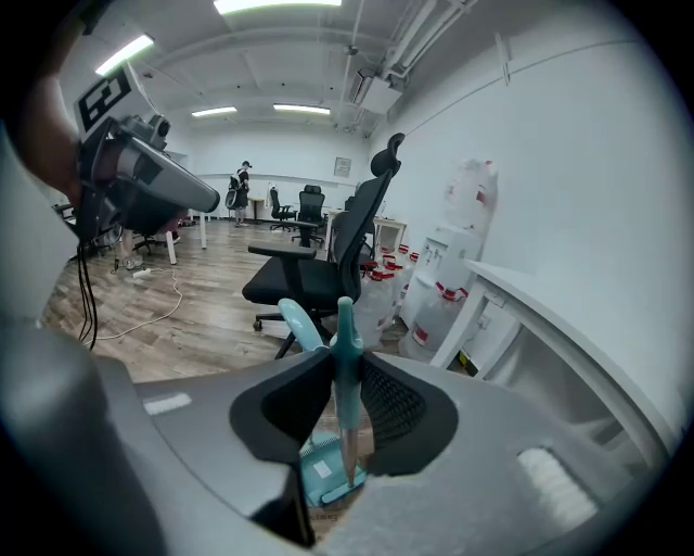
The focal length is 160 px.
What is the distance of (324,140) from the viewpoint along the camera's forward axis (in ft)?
12.401

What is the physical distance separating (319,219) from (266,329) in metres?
2.589

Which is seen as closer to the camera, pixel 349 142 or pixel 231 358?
pixel 231 358

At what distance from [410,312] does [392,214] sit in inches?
68.50

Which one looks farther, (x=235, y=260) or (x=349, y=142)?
(x=349, y=142)

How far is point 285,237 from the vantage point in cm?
336.1

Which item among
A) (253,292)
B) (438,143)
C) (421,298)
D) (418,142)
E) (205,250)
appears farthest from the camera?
(205,250)

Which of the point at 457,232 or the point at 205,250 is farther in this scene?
the point at 205,250

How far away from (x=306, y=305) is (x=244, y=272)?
4.679ft

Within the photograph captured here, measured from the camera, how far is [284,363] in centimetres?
7.7

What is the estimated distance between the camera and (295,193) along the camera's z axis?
4360 millimetres

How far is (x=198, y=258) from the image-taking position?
175.3 cm

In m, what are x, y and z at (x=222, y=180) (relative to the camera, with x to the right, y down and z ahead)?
(-3.712, -2.761, 3.759)

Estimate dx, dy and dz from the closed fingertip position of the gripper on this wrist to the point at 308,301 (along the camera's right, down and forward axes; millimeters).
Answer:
(-164, 63, 578)

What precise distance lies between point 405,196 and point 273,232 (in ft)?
9.688

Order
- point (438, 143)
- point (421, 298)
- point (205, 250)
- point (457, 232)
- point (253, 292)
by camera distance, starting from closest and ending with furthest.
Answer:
point (253, 292) → point (457, 232) → point (421, 298) → point (438, 143) → point (205, 250)

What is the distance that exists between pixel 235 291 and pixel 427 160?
95.67 inches

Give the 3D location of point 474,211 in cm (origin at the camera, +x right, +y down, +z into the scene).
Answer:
(80.8, -40.4, 86.3)

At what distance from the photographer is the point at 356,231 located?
0.641 metres

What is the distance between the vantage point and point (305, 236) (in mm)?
1085

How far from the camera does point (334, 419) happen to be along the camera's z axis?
604mm

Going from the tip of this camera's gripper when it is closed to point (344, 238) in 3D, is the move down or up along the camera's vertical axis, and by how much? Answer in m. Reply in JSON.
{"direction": "up", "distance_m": 0.235}

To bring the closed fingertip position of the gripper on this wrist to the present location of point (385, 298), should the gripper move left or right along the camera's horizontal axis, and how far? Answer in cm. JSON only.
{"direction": "right", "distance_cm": 22.3}

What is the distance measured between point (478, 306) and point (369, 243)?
1.346m

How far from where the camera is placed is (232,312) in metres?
1.089

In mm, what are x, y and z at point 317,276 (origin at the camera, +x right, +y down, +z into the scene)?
(-165, 12, 857)

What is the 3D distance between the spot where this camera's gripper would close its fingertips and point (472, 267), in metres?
0.515
